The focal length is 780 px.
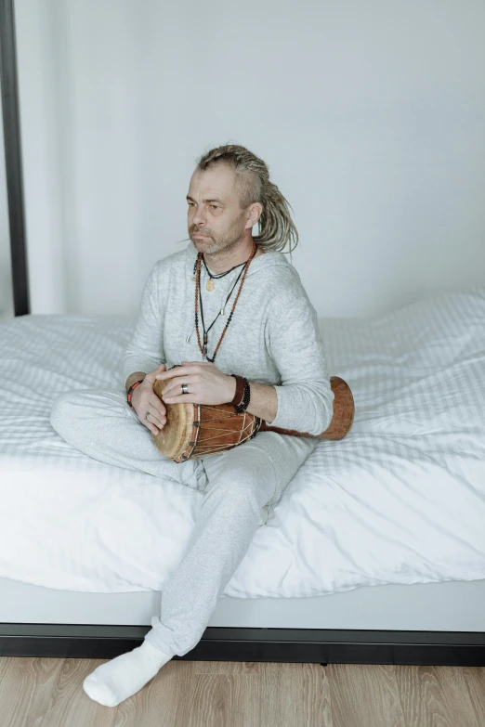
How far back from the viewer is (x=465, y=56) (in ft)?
12.0

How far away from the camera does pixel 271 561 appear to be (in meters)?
1.79

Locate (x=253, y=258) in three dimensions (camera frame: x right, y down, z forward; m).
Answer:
(0.03, -0.27, 2.03)

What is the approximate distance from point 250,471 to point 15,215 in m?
2.16

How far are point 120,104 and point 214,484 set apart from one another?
2.74m

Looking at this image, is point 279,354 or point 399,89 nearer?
point 279,354

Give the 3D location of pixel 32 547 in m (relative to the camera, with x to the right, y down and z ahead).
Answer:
(-0.48, 0.42, 1.81)

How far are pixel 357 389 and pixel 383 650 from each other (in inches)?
30.5

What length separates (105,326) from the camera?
9.61 ft

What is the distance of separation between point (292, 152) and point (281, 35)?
540 millimetres

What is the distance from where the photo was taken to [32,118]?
3986mm

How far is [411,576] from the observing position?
1.82 meters

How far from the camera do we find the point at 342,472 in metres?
1.85

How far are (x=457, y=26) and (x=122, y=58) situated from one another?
5.26 ft

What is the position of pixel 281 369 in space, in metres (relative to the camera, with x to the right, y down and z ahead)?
(0.09, 0.01, 1.93)

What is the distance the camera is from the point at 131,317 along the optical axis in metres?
3.11

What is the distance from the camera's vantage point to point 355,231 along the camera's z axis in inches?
157

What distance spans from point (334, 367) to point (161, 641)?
3.73 ft

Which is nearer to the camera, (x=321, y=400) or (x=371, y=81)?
(x=321, y=400)

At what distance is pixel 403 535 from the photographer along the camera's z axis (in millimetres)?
1819

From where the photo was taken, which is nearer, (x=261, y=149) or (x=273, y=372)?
(x=273, y=372)
